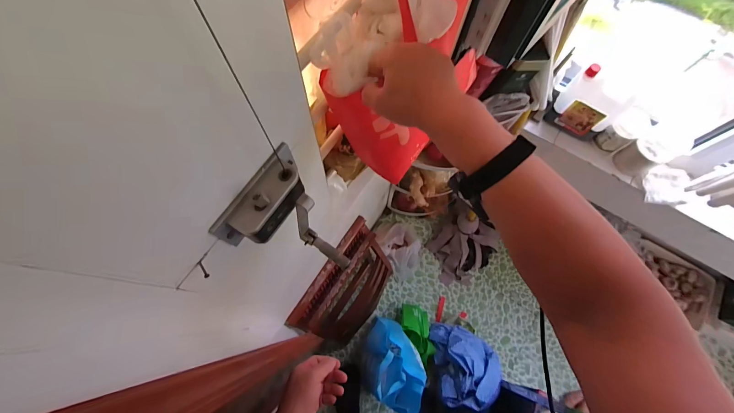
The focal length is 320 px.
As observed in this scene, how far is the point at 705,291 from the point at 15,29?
1979 millimetres

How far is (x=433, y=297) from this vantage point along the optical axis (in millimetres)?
1428

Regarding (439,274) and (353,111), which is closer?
(353,111)

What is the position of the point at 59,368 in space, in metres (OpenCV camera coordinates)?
(-0.258, 0.136, 0.269)

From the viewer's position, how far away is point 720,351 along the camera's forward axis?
1296 mm

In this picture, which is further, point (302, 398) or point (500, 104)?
point (500, 104)

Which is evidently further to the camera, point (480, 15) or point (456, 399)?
point (456, 399)

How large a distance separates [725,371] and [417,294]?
1269 millimetres

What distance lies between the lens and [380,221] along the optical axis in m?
1.534

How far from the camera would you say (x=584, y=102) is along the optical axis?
882mm

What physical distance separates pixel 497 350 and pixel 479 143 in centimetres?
130.6

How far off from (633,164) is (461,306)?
2.729 feet

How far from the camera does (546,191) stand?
0.300 metres

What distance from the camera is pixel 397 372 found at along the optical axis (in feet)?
3.430

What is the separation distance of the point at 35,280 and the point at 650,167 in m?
1.278

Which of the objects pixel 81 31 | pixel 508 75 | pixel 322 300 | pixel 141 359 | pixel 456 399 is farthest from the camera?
pixel 456 399

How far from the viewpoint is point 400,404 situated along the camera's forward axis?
1.010 meters

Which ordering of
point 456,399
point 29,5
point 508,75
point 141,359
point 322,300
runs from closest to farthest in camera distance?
1. point 29,5
2. point 141,359
3. point 508,75
4. point 322,300
5. point 456,399

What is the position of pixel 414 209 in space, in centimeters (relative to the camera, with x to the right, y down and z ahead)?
(21.7, 1.6, 147.0)

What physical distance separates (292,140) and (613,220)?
1.300 meters

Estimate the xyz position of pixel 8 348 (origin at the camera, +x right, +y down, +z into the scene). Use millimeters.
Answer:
(-249, 99, 223)

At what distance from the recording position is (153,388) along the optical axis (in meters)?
0.255

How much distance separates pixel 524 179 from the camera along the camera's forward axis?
1.013ft
